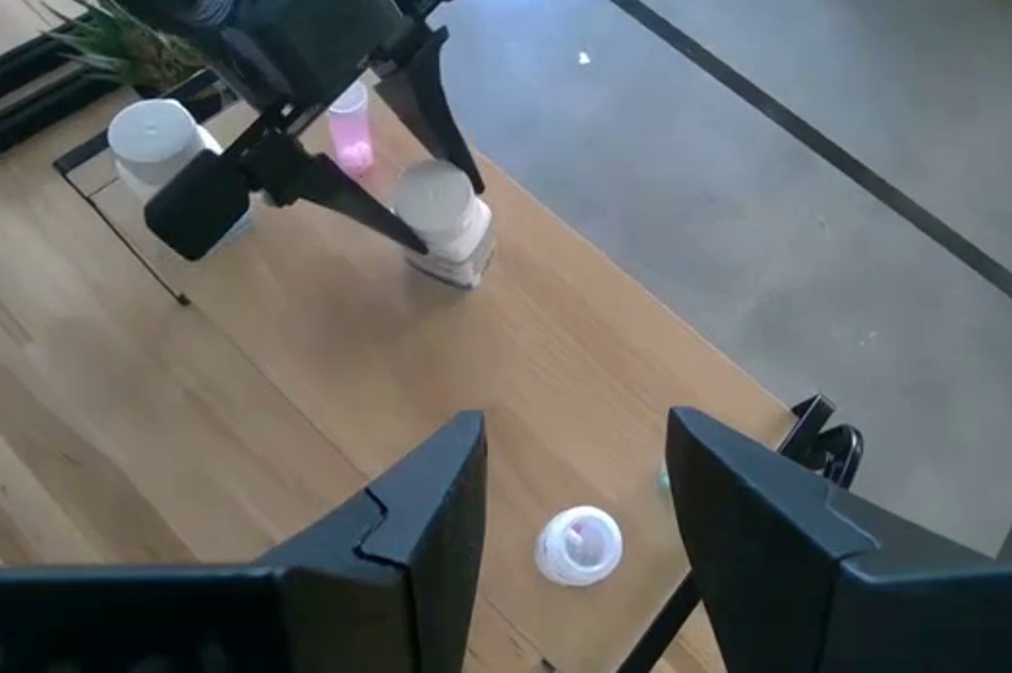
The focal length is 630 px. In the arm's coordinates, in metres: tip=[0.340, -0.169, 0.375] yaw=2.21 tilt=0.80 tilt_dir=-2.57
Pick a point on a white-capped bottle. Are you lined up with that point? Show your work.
White-capped bottle: pixel (577, 544)
Where the gripper would land, going straight down: (509, 558)
Gap right in the picture ≈ 0.024 m
Gap up in the picture ≈ 0.001 m
Picture right, in the arm's axes = (cos(yaw), sin(yaw)) = (cos(2.21), sin(2.21)) = (-0.597, 0.803)
Picture up, in the arm's axes = (-sin(yaw), cos(yaw)) = (-0.803, -0.597)
Move = gap right × picture right + gap up × picture up = 0.024 × (-0.597, 0.803) + 0.001 × (-0.803, -0.597) = (-0.015, 0.019) m
Goal = tip + move = (0.340, -0.169) + (-0.015, 0.019) = (0.325, -0.150) m
Length of the move = √((-0.015)² + 0.019²) = 0.024 m
Lined up (within 0.02 m)? 0.024 ≥ 0.02, so no
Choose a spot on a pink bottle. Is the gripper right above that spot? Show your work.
Pink bottle: pixel (351, 128)
Where the gripper would land, going straight down: (509, 558)
Gap right in the picture ≈ -0.100 m
Gap up in the picture ≈ 0.230 m
Picture right, in the arm's axes = (cos(yaw), sin(yaw)) = (cos(2.21), sin(2.21)) = (-0.597, 0.803)
Picture up, in the arm's axes = (-sin(yaw), cos(yaw)) = (-0.803, -0.597)
Move = gap right × picture right + gap up × picture up = -0.100 × (-0.597, 0.803) + 0.230 × (-0.803, -0.597) = (-0.125, -0.218) m
Goal = tip + move = (0.340, -0.169) + (-0.125, -0.218) = (0.215, -0.387) m
Length of the move = √((-0.125)² + (-0.218)²) = 0.251 m
Lined up (within 0.02 m)? 0.251 ≥ 0.02, so no
